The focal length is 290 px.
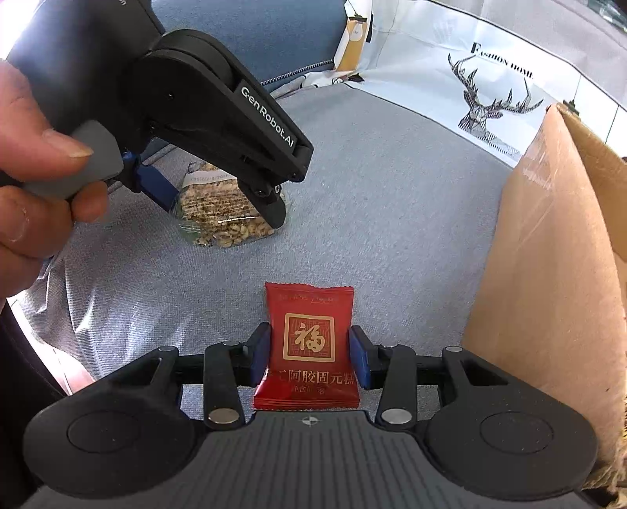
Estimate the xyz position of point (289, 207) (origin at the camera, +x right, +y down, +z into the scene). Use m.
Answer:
(-0.017, -0.045, 0.234)

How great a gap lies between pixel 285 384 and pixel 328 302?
41 mm

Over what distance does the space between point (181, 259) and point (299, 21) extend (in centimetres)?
35.3

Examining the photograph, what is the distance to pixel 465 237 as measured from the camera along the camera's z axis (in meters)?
0.24

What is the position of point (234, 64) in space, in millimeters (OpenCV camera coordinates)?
(-27, -70, 84)

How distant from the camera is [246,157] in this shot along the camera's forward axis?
127 millimetres

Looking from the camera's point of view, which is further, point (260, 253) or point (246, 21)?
point (246, 21)

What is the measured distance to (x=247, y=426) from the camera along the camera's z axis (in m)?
0.05

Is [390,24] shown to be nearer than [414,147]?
No

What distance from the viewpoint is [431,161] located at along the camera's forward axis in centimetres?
30.4

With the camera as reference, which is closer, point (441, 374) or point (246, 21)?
point (441, 374)

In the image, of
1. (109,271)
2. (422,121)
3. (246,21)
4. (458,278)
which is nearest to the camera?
(109,271)

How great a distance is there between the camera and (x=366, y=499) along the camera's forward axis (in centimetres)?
3.5

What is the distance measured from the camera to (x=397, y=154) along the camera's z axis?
0.30 metres

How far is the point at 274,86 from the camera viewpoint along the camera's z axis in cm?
34.1

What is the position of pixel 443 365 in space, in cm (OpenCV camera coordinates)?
(4.1, 3.2, 8.0)

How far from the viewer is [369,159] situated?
0.29 meters

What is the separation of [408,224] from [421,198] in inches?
1.72

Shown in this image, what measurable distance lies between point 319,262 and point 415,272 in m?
0.07

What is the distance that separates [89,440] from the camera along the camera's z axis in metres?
0.04

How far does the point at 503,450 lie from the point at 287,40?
1.397 feet

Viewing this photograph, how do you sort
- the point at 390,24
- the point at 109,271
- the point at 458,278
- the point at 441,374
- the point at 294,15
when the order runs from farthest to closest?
the point at 390,24
the point at 294,15
the point at 458,278
the point at 109,271
the point at 441,374

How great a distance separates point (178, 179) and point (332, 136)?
0.17 metres
